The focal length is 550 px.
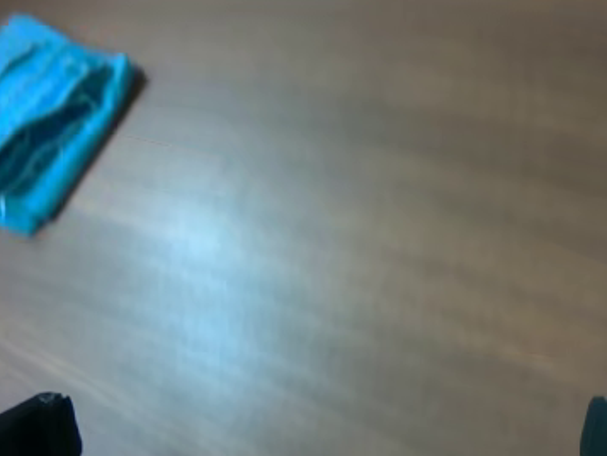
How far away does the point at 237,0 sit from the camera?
0.65 m

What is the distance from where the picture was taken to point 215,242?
512mm

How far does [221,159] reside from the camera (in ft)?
1.81

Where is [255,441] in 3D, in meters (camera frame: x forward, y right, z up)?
(0.422, -0.036, -0.162)

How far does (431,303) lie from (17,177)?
1.402 feet

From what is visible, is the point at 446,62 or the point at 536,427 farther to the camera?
the point at 446,62

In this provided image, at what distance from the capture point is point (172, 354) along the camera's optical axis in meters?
0.47

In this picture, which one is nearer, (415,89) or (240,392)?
(240,392)

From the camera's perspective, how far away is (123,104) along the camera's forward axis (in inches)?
24.71

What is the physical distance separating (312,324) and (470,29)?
327mm

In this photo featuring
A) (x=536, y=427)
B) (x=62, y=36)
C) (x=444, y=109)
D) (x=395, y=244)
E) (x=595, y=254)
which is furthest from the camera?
(x=62, y=36)

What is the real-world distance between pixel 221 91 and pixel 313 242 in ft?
0.71

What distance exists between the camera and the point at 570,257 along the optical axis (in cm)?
41.3

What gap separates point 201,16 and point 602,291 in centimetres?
52.2

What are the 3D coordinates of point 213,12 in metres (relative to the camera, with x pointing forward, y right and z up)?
(0.653, -0.106, 0.254)

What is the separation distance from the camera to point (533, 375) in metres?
0.39

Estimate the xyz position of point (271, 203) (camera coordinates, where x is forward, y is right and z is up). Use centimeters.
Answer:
(51.2, -2.9, 2.3)

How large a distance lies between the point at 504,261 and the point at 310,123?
22.8 cm

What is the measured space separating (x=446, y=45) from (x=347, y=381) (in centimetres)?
33.6

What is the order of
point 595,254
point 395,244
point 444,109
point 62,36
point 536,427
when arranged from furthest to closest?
1. point 62,36
2. point 444,109
3. point 395,244
4. point 595,254
5. point 536,427

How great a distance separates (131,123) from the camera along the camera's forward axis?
0.61 metres

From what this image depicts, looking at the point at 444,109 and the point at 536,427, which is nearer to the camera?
the point at 536,427

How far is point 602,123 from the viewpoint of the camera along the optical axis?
452mm
